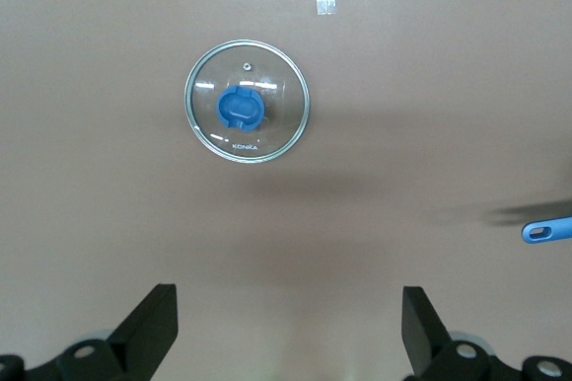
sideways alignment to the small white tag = Right 0.026 metres.
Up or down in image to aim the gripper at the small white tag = Up.
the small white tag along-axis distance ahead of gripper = 0.358 metres.
